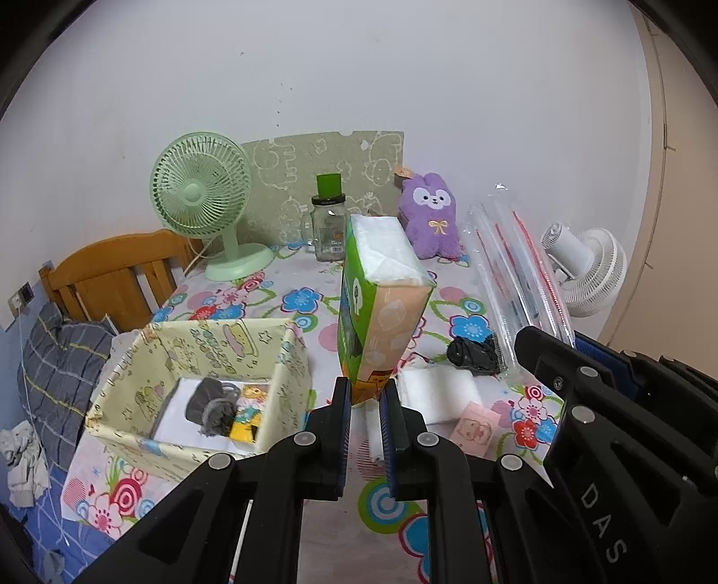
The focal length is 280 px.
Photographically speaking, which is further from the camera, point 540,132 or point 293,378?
point 540,132

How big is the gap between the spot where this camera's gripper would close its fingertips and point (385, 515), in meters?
0.15

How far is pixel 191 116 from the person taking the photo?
46.3cm

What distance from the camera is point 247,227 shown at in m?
0.67

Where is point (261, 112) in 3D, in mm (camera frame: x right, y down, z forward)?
(-239, -481, 499)

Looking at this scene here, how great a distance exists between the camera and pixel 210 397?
0.806ft

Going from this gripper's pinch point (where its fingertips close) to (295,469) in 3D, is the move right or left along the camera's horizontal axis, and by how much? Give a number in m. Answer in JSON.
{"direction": "left", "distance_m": 0.018}

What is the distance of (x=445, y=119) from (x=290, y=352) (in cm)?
66.0

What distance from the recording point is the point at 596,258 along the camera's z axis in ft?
1.81

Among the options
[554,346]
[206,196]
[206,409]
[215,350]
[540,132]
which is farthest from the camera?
[540,132]

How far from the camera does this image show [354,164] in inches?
23.84

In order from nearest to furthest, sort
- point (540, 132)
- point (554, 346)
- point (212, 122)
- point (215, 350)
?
point (554, 346), point (215, 350), point (212, 122), point (540, 132)

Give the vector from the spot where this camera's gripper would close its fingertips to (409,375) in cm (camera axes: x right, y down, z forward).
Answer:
(5.3, 3.3, 16.7)

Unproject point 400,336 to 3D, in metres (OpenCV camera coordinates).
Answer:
(0.013, 0.008, 0.094)

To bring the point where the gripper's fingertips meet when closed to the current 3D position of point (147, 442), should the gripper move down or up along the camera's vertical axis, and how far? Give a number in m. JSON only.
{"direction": "down", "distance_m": 0.061}

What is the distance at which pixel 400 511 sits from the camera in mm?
195

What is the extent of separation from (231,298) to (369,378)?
461mm

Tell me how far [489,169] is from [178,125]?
840mm

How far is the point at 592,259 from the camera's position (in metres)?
0.56

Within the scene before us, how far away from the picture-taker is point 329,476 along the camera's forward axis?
68 mm

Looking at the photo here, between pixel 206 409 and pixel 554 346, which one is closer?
pixel 554 346

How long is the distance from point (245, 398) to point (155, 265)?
682 mm

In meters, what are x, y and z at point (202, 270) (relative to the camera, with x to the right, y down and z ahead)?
(-0.399, -0.110, 0.603)

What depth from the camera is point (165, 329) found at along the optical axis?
265 mm

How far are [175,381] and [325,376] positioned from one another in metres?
0.20

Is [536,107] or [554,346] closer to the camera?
[554,346]

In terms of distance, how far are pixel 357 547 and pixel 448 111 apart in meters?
0.81
